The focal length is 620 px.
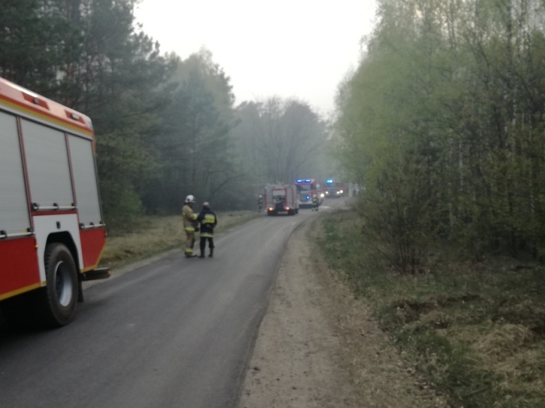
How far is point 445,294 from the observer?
34.1ft

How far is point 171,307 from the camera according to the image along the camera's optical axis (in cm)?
1010

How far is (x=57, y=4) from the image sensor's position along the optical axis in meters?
23.7

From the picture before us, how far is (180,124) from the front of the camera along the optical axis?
1843 inches

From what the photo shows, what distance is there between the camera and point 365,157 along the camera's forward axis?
1102 inches

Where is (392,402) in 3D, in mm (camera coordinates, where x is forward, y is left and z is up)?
(5669, -1088, -1805)

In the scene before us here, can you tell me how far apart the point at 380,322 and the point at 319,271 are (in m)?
6.11

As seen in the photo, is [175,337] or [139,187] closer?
[175,337]

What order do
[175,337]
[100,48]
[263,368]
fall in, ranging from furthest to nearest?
1. [100,48]
2. [175,337]
3. [263,368]

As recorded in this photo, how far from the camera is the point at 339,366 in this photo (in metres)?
6.80

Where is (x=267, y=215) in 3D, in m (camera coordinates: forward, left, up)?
(51.25, 0.44, -0.94)

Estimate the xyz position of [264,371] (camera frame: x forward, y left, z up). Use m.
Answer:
(6.56, 0.09, -1.76)

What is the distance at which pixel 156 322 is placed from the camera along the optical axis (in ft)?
29.2

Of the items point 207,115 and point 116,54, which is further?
point 207,115

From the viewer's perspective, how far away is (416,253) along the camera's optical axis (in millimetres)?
13459

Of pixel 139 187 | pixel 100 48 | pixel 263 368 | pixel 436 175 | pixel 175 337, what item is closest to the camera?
pixel 263 368

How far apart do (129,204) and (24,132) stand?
2415cm

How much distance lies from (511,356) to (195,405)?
355 cm

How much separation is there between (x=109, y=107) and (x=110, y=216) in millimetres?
5527

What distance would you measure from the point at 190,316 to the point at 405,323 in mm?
3161

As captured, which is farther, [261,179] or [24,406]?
[261,179]

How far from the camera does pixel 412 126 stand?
1827cm

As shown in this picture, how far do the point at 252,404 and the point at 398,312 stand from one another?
4.24m
